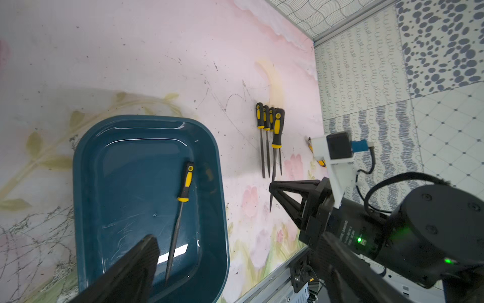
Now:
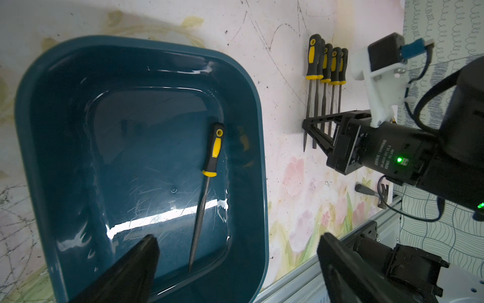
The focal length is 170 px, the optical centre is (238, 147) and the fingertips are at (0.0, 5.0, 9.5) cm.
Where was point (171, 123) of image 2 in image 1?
[154, 163]
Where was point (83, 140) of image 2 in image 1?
[92, 177]
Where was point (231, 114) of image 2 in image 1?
[198, 155]
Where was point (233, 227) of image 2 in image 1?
[202, 244]
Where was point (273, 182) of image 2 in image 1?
[233, 206]
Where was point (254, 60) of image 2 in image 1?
[215, 118]
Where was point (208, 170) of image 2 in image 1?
[182, 196]
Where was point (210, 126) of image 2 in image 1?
[184, 163]
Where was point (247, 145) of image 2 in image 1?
[211, 177]
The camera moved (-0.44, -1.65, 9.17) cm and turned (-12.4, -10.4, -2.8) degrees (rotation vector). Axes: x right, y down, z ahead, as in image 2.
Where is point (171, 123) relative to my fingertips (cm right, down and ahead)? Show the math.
Same point in image 1: (154, 163)
Lens distortion: small
Corrected for the turn = (154, 163) rotated by (12.4, 10.4, 2.8) degrees = (190, 123)
Disparity in x = 190 - 171 = 19 px
Pixels from centre = 190 - 238 = -48 px
Depth = (focal length · move right - pixels from centre · move ahead) / disparity = (170 · (-0.44) - (-48) · 9.17) / 19 = (-74.8 - (-440.16)) / 19 = 365.36 / 19 = 19.2 cm
Right of the camera ≈ -7.6 cm
Down from the camera ≈ -2.5 cm
Offset = (right, down, depth) - fingertips = (-7.6, -2.5, 19.2) - (0.0, 5.0, 9.5) = (-7.6, -7.5, 9.7) cm
Is that point where the fingertips would close? no
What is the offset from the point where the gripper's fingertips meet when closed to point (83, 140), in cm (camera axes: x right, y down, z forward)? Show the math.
Same point in image 1: (92, 177)
Lens distortion: small
Corrected for the turn = (92, 177) rotated by (12.4, 10.4, 2.8) degrees = (140, 133)
Disparity in x = 140 - 83 = 57 px
Pixels from centre = 140 - 238 = -98 px
Depth = (focal length · move right - pixels from centre · move ahead) / disparity = (170 · (-0.44) - (-98) · 9.17) / 57 = (-74.8 - (-898.66)) / 57 = 823.86 / 57 = 14.5 cm
Right of the camera = (x - centre x) · depth / focal length = (83 - 238) · 14.5 / 170 = -13.2 cm
Down from the camera = (y - centre y) · depth / focal length = (140 - 147) · 14.5 / 170 = -0.6 cm
Offset = (right, down, depth) - fingertips = (-13.2, -0.6, 14.5) - (0.0, 5.0, 9.5) = (-13.2, -5.6, 5.0) cm
Is that point where the fingertips would close? no
